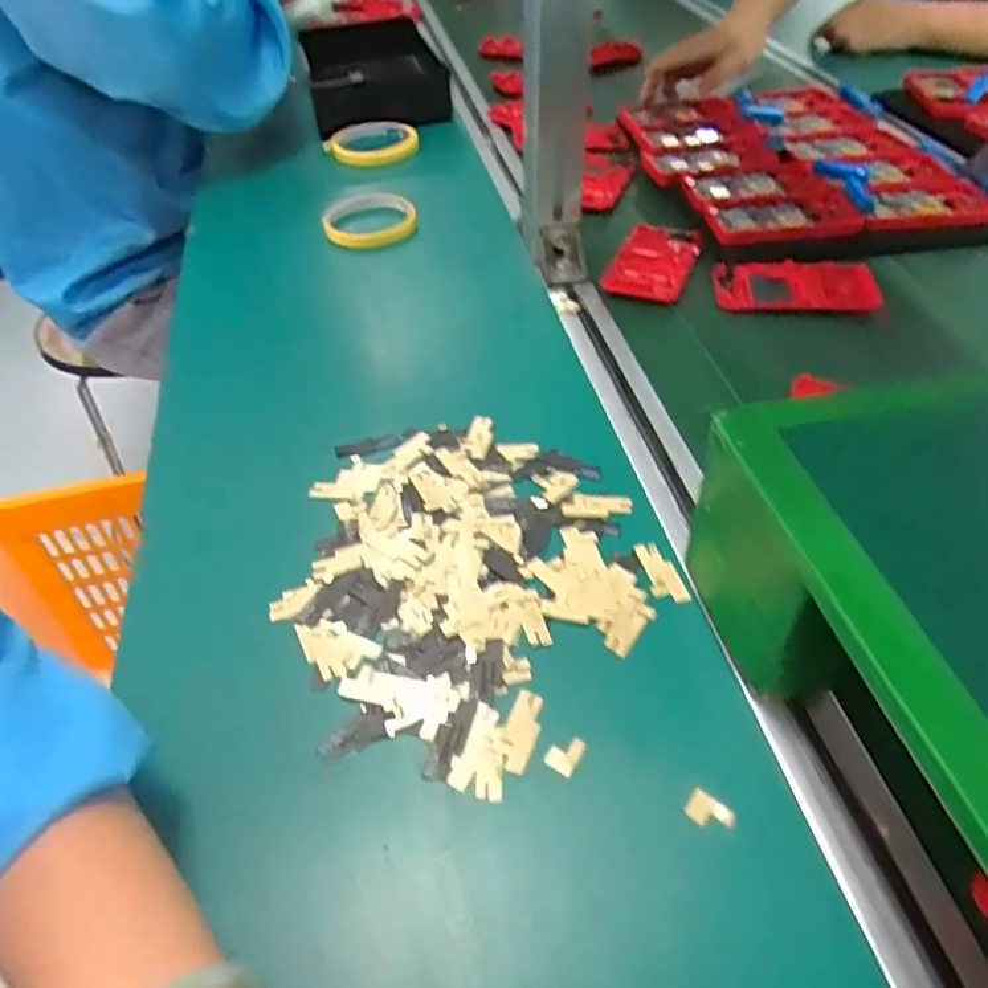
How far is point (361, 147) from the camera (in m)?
0.853
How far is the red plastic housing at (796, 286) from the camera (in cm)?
60.3
